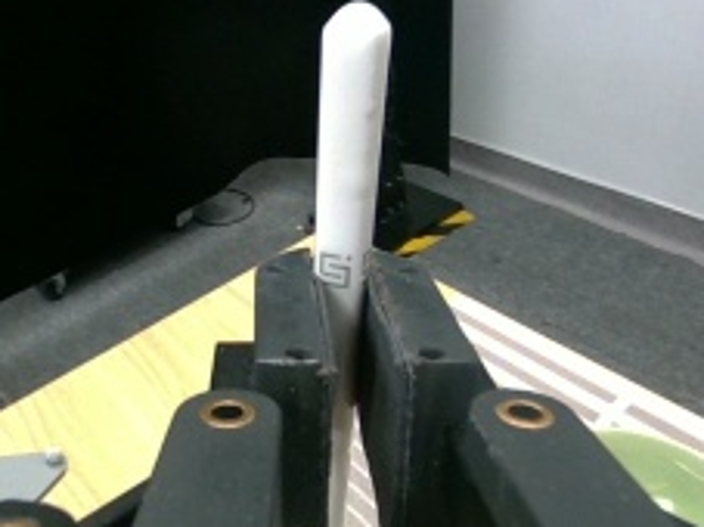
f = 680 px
Question: what depth is the spot at (128, 51) at
Answer: about 1.41 m

Question: Between the spot at (686, 4) and the spot at (72, 327), how far is it?
Answer: about 1.46 m

Question: Is distance camera to the spot at (215, 147) smaller than 4 m? (Y/N)
Answer: Y

Question: What's the camera's distance to the spot at (72, 327)?
Answer: about 1.54 m

Question: Of the spot at (358, 500) and the spot at (72, 230), which lies nearer to the camera?
Answer: the spot at (358, 500)

Question: In this picture, how far from the camera is the spot at (686, 4)?
Answer: about 1.35 m

